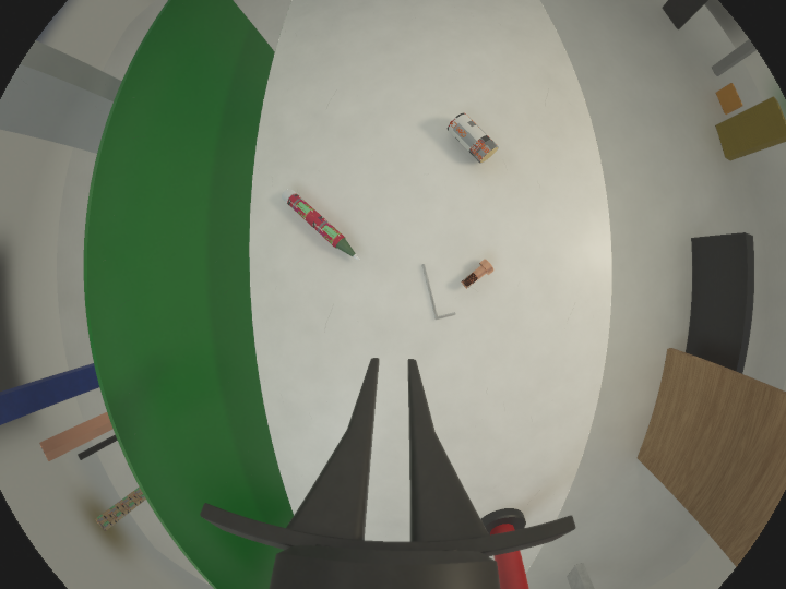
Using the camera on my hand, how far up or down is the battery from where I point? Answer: 132mm up
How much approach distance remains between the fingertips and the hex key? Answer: 178mm
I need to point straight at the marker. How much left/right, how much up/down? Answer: 98mm left, then 27mm up
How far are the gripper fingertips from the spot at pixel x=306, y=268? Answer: 245mm
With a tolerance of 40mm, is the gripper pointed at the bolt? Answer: no
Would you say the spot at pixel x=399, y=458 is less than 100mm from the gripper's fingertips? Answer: no
